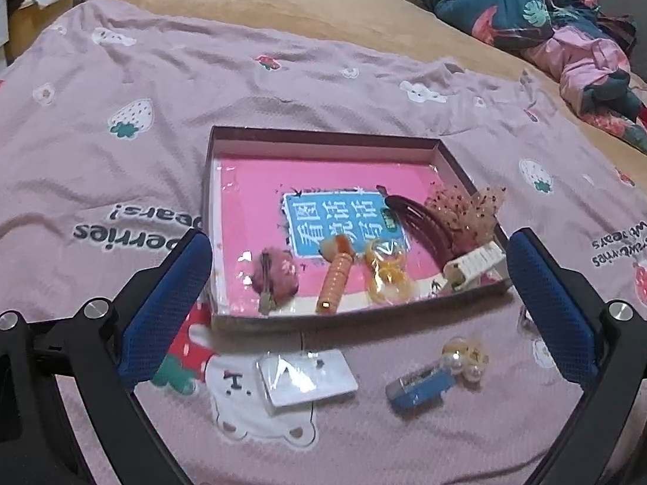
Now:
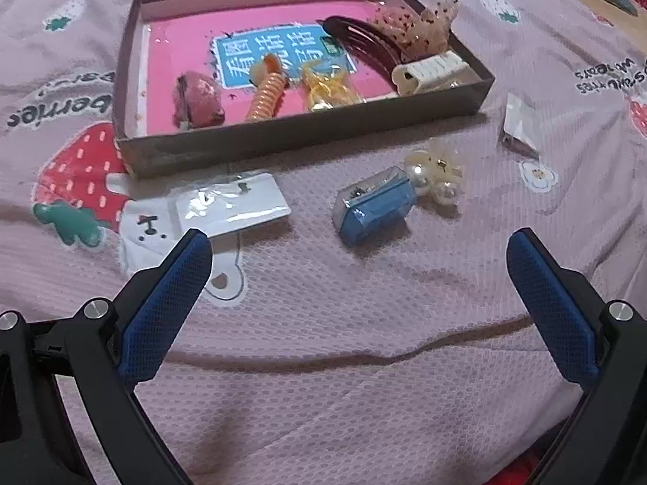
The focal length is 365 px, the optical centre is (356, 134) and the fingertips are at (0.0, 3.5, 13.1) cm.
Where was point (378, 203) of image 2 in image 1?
[426, 389]
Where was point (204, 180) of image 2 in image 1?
[282, 347]
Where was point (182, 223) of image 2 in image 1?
[267, 387]
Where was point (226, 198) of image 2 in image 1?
[304, 371]
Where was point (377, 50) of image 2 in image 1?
[430, 230]
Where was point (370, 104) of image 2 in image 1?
[423, 301]
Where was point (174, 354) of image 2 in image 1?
[258, 482]
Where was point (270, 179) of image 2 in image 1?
[340, 357]
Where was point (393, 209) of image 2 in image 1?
[437, 393]
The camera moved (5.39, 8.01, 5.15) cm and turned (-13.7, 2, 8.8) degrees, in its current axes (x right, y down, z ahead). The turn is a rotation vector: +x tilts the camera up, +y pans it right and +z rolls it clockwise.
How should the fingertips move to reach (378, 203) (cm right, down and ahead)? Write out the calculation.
Same point in image 1: (426, 389)
Lens distortion: too large to triangulate
Depth ≈ 20.0 cm
Right of the camera = (x - centre x) * depth / focal length = (378 - 356) * 20.0 / 365 = 1.2 cm
Down from the camera = (y - centre y) * depth / focal length = (203 - 134) * 20.0 / 365 = 3.8 cm
From the fingertips = (right, down, depth) - fingertips = (1.2, 3.8, 20.0) - (0.0, 3.5, 13.1) = (1.2, 0.3, 6.9) cm
If I closed now, would that point be between the fingertips? no
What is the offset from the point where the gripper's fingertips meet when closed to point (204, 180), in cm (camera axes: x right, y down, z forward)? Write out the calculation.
Same point in image 1: (282, 347)
Lens distortion: significant, but it mostly cancels in the depth
Without the rotation = (282, 347) rotated by (13.7, -2, -8.8) degrees = (301, 252)
Shift in x = 301 - 204 = 97 px
Pixels from centre = 301 - 356 = -55 px
Depth = (focal length * move right - pixels from centre * move ahead) / shift = (365 * 5.39 - (-55) * 5.15) / 97 = (1967.35 - (-283.25)) / 97 = 2250.6 / 97 = 23.2 cm
Right of the camera ≈ -10.4 cm
Down from the camera ≈ 3.1 cm
From the fingertips = (right, down, depth) - fingertips = (-10.4, 3.1, 23.2) - (0.0, 3.5, 13.1) = (-10.4, -0.4, 10.1) cm
If I closed now, would that point be between the fingertips? no
